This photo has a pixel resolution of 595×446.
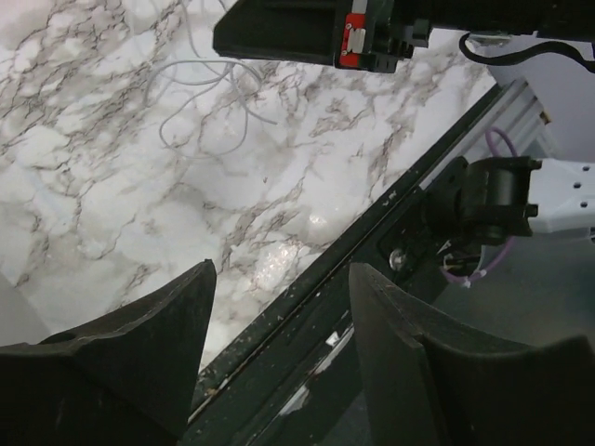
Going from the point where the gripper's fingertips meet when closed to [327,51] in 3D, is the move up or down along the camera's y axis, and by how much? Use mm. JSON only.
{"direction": "up", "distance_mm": 98}

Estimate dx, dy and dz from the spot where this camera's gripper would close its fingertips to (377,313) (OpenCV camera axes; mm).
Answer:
(29, 7, -41)

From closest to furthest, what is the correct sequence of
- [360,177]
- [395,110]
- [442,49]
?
[360,177]
[395,110]
[442,49]

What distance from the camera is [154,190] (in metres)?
0.363

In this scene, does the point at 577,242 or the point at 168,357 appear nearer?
the point at 168,357

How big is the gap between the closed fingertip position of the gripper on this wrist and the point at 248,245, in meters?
0.251

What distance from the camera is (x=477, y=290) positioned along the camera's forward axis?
1.685 feet

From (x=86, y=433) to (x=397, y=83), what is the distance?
1.708ft

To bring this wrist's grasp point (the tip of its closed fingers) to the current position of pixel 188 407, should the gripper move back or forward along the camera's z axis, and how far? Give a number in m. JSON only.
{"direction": "back", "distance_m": 0.033}

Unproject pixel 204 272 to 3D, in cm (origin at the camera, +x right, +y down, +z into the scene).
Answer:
(-3.5, 1.7, 13.5)

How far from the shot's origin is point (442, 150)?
0.517 metres

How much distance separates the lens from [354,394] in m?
0.425

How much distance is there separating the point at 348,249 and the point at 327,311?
3.08 inches

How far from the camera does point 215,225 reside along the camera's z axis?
1.256ft

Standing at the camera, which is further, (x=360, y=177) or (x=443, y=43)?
(x=443, y=43)

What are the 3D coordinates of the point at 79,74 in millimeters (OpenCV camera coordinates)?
(-211, -146, 345)

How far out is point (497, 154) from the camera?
0.553 meters

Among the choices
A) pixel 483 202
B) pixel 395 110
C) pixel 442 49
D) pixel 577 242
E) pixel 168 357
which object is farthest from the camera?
pixel 577 242

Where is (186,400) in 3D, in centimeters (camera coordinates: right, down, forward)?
(-3.6, 5.5, 11.5)

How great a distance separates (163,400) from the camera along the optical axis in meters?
0.095

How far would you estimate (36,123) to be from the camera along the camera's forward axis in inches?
12.91

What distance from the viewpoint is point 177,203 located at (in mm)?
370

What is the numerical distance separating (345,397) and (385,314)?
366 millimetres

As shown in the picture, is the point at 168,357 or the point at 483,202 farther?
the point at 483,202

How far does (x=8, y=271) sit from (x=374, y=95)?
1.451ft

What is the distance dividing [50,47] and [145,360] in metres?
0.379

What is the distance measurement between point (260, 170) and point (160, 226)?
0.123 metres
